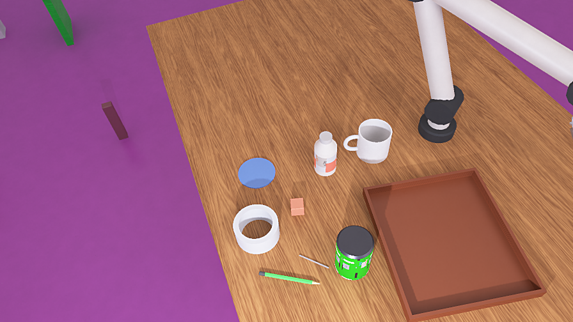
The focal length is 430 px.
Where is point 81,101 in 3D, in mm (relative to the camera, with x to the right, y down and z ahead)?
(-1181, -344, 2473)

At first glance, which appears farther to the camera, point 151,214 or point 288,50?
point 151,214

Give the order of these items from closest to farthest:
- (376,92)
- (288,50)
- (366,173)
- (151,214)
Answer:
(366,173), (376,92), (288,50), (151,214)

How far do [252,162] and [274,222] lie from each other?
0.218 meters

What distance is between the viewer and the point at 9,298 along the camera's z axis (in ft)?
5.764

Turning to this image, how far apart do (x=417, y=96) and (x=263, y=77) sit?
46.3cm

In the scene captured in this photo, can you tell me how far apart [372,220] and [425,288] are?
185 mm

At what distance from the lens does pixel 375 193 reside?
1.035 m

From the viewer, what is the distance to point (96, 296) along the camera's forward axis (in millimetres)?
1739

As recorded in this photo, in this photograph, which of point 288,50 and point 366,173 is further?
point 288,50

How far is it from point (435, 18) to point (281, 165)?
1.629 feet

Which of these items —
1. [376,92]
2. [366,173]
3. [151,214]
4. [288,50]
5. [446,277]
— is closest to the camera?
[446,277]

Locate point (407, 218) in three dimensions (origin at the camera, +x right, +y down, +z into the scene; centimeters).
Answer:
(27.8, 13.2, 98.9)

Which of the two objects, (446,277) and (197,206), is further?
(197,206)

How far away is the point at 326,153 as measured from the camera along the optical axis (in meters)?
1.011

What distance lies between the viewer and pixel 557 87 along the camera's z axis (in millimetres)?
2323

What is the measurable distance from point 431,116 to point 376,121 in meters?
0.136

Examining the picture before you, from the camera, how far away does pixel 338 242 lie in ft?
2.766

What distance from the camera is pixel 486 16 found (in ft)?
2.719

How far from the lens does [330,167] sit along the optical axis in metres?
1.054

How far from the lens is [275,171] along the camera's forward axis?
1.096m

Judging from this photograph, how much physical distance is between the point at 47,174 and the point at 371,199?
179.6cm

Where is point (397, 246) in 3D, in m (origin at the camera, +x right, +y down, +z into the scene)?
(0.245, 0.188, 0.947)
